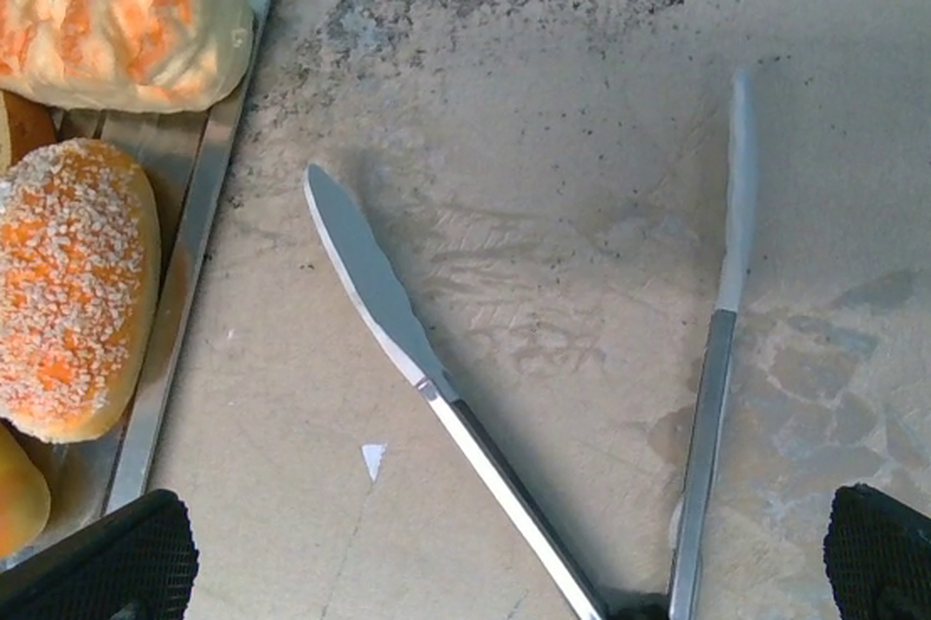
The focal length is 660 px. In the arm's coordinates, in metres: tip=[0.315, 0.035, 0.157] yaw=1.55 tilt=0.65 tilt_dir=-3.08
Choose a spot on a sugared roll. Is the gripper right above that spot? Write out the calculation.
Sugared roll: pixel (61, 286)
Spot straight below the gripper: (537, 454)
Offset right in the picture ≈ -0.155 m
Offset up in the picture ≈ 0.058 m
Picture right, in the arm's axes = (cos(yaw), sin(yaw)) = (cos(1.55), sin(1.55)) = (0.021, 1.000)
Picture up, in the arm's axes = (-sin(yaw), cos(yaw)) = (-1.000, 0.021)
Move = offset right × picture right + offset up × picture up = -0.155 × (0.021, 1.000) + 0.058 × (-1.000, 0.021) = (-0.061, -0.154) m
Goal = tip + move = (0.315, 0.035) + (-0.061, -0.154) = (0.254, -0.119) m
Distance to move = √((-0.061)² + (-0.154)²) = 0.166 m
Lined up (within 0.02 m)? 0.166 ≥ 0.02, so no
